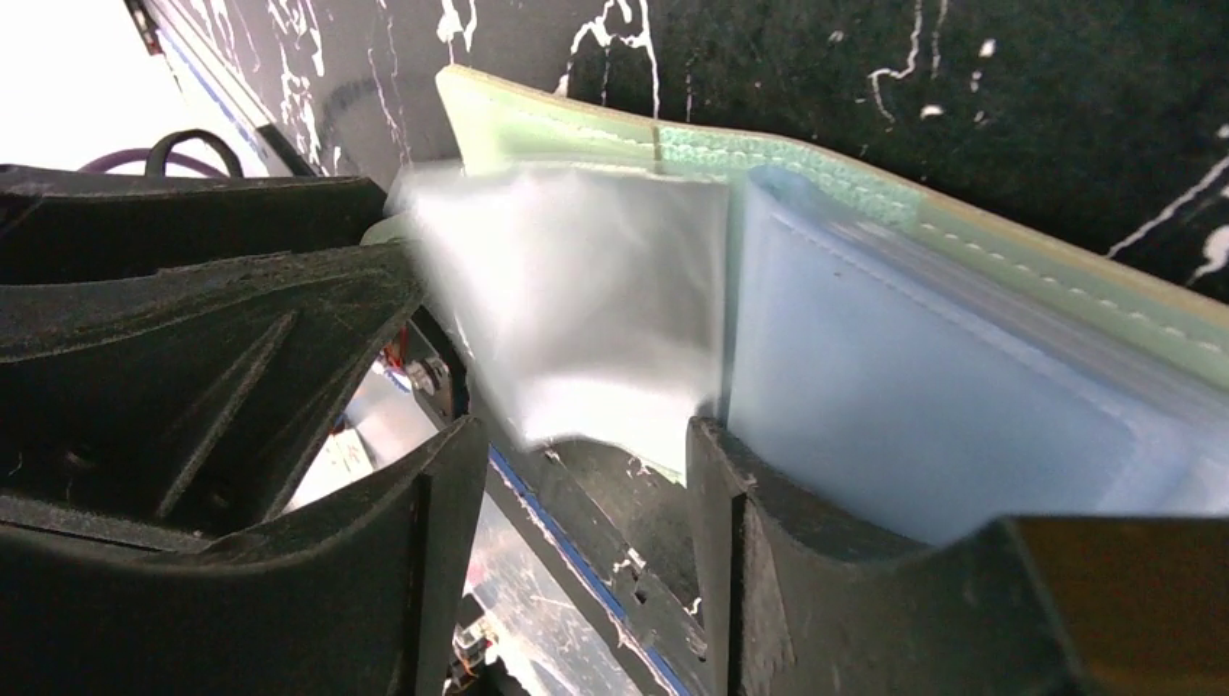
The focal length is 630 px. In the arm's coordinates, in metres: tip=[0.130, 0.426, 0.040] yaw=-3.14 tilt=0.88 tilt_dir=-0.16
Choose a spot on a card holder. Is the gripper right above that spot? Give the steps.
Card holder: pixel (936, 402)
Going straight down, the gripper lands at: (615, 407)
Error right in the picture ≈ 0.064 m
Error up in the picture ≈ 0.055 m
Picture right, in the arm's axes = (cos(yaw), sin(yaw)) = (cos(-3.14), sin(-3.14)) = (-1.000, -0.002)
Picture up, in the arm's axes = (-sin(yaw), cos(yaw)) = (0.002, -1.000)
Move = error right * picture right + error up * picture up = 0.064 * (-1.000, -0.002) + 0.055 * (0.002, -1.000) = (-0.064, -0.055) m
Goal = tip + move = (0.130, 0.426) + (-0.064, -0.055) = (0.066, 0.371) m
Distance to move = sqrt((-0.064)^2 + (-0.055)^2) = 0.084 m
Lined up (within 0.02 m)? 0.084 >= 0.02, so no
